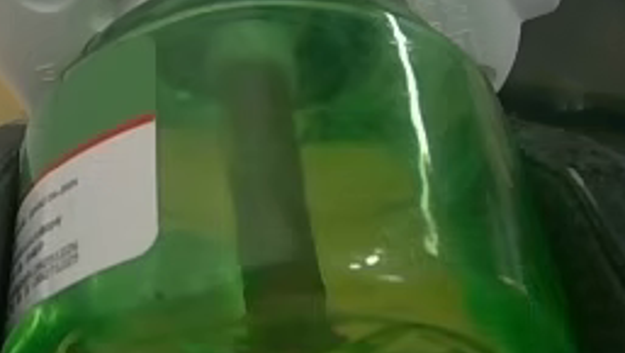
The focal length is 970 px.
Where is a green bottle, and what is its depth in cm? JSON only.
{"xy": [285, 300], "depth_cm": 6.0}
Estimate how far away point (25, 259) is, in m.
0.070
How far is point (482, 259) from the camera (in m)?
0.064
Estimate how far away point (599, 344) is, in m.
0.066
